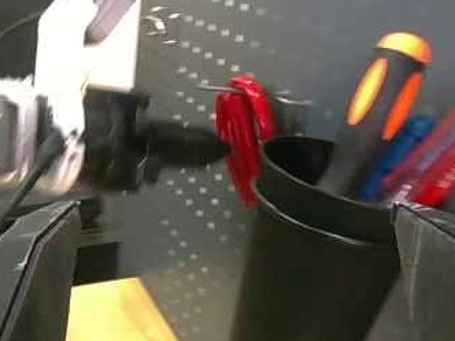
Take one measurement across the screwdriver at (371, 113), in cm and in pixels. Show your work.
Physical size ≈ 2.4 cm
Endpoints: (351, 104), (401, 127)
Size in the image = √((401 - 351)² + (127 - 104)²) = 55 px
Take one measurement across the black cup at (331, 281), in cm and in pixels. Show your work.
Physical size ≈ 6.3 cm
Endpoints: (244, 267), (388, 291)
Size in the image = √((388 - 244)² + (291 - 267)²) = 146 px
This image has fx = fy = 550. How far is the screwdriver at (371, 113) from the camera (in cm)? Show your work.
Distance = focal length · physical size / size in the image = 550 · 2.4 / 55 = 24.0 cm
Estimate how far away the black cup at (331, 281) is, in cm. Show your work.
Distance = focal length · physical size / size in the image = 550 · 6.3 / 146 = 23.7 cm
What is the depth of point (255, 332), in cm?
25.3
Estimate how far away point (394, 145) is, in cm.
24.9
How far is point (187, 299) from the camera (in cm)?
55.8
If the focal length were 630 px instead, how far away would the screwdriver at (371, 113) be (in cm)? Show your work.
Distance = focal length · physical size / size in the image = 630 · 2.4 / 55 = 27.5 cm
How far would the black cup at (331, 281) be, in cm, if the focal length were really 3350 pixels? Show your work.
Distance = focal length · physical size / size in the image = 3350 · 6.3 / 146 = 144.6 cm
